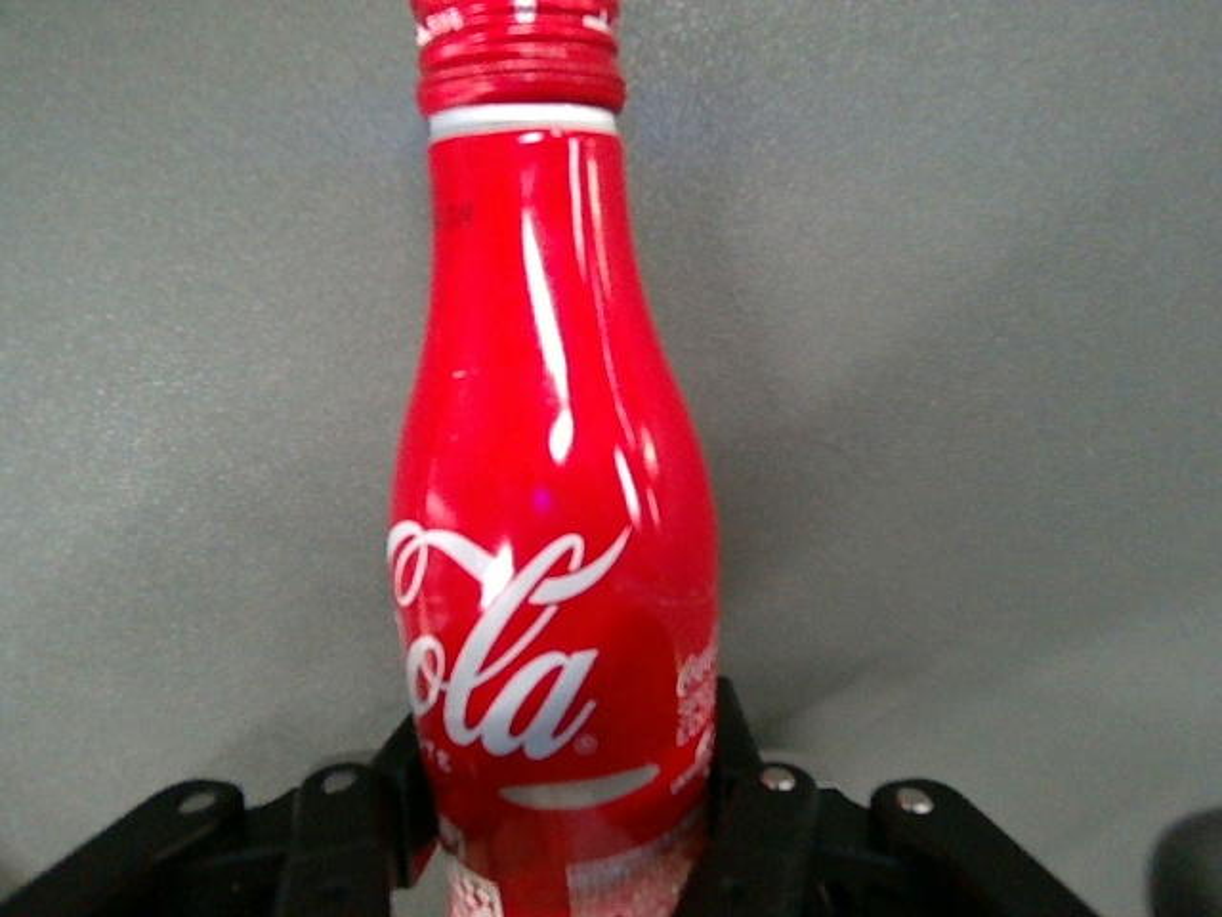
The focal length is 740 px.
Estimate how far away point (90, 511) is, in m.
0.138
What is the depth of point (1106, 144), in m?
0.130
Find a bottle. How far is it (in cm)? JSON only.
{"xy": [554, 539], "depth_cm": 9.3}
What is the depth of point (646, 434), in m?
0.097
